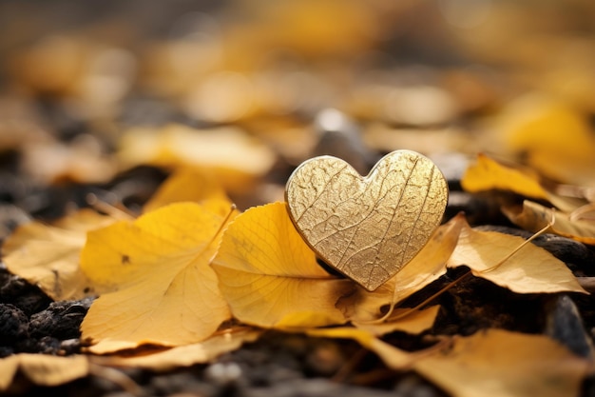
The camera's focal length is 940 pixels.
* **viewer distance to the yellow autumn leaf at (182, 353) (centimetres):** 16.1
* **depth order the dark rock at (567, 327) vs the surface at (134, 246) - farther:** surface at (134, 246)
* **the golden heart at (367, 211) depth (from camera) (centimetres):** 17.2
